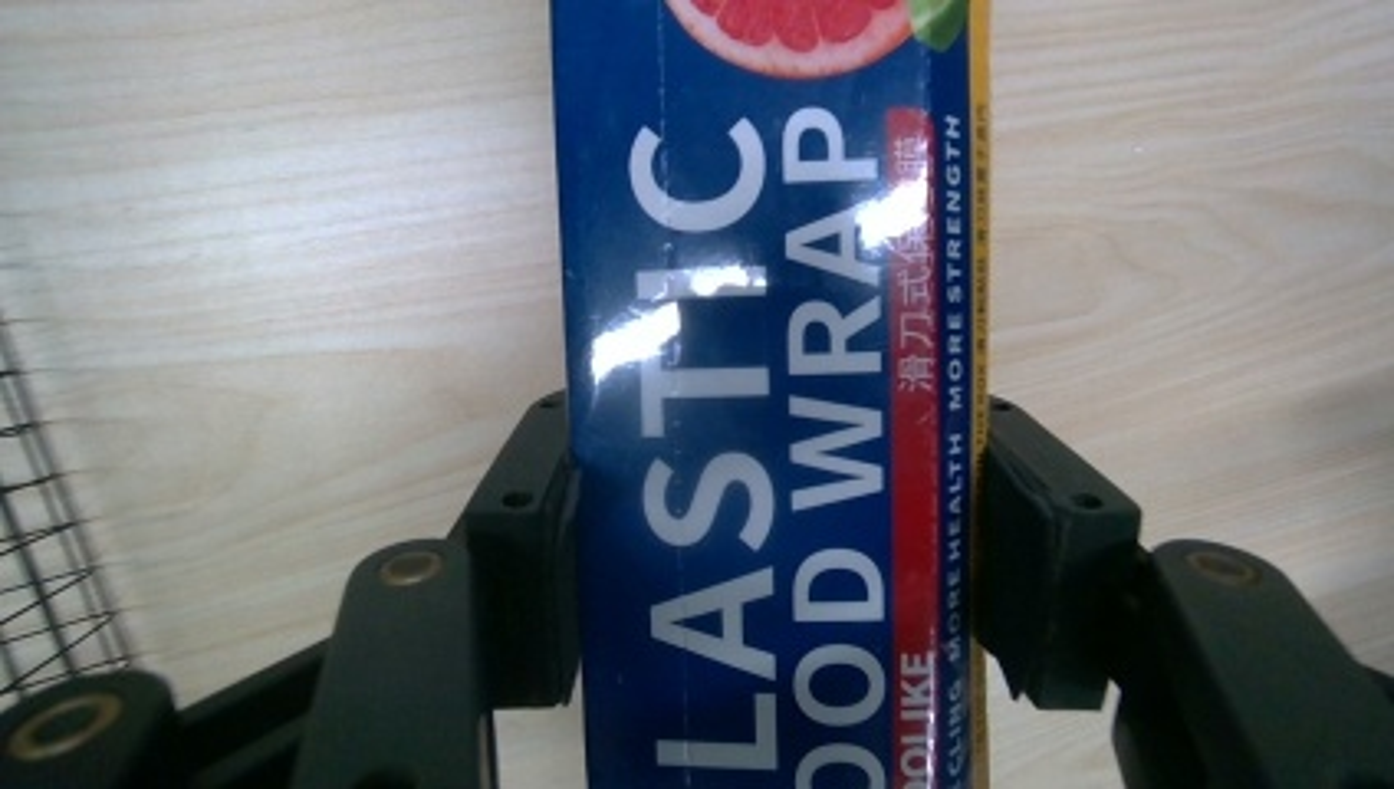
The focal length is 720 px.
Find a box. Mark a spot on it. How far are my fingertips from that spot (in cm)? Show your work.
Where the fingertips would meet: pixel (758, 442), depth ≈ 11.4 cm
Box: pixel (770, 123), depth ≈ 7.6 cm
Ahead = object depth - fingertip depth = 7.6 - 11.4 = -3.8 cm
Right of the fingertips ≈ -0.2 cm
Down from the fingertips ≈ -3.7 cm
Straight-line distance = √(ahead² + right² + down²) = √((-3.8)² + (-0.2)² + (-3.7)²) = 5.3 cm
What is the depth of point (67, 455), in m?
0.180
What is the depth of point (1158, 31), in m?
0.220
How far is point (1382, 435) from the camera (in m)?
0.262
